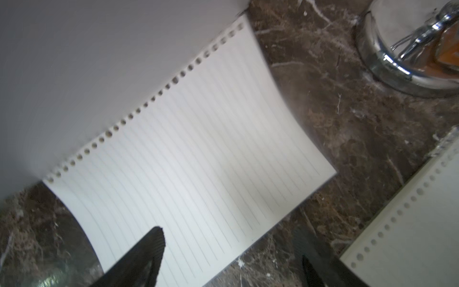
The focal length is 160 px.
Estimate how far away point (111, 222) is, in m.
0.18
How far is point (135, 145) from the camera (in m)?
0.19
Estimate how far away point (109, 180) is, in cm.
18.9
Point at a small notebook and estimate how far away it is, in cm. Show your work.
Position in the image: (208, 163)
Opposite edges: (96, 254), (282, 101)
Span in the image = √((282 − 96)² + (254 − 101)²) = 241 px
True span ≈ 26.5 cm
Depth = focal length × true span ÷ span in the image = 160 × 26.5 ÷ 241 = 17.6 cm
